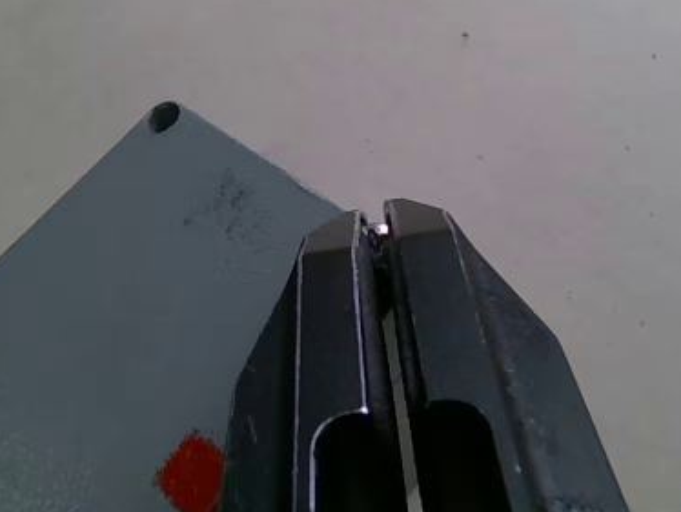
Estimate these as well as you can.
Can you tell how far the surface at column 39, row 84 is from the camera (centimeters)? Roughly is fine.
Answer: 24cm
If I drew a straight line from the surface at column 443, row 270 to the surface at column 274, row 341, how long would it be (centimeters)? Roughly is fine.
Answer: 2cm
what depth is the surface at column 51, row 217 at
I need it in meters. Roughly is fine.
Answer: 0.13m
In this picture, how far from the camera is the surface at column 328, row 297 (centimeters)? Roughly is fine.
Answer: 8cm
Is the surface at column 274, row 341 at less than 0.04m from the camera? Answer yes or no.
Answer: no
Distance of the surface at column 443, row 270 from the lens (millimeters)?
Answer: 79mm
